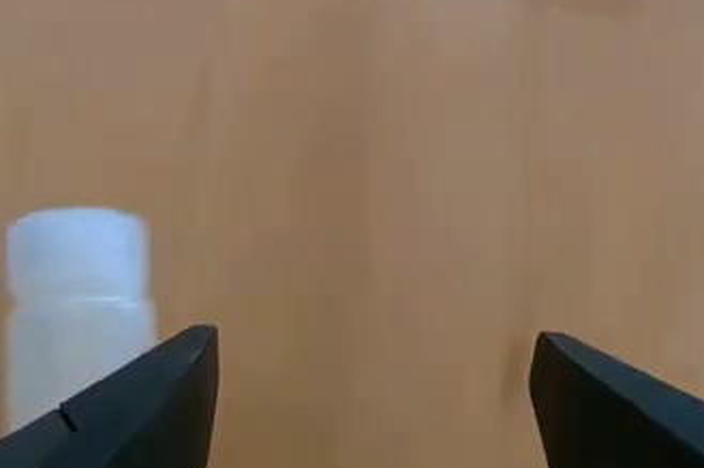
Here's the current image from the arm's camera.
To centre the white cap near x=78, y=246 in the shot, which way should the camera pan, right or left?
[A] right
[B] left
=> [B] left
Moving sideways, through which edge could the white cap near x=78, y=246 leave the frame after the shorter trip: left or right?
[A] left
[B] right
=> [A] left
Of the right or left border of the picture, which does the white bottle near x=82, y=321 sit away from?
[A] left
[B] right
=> [B] right
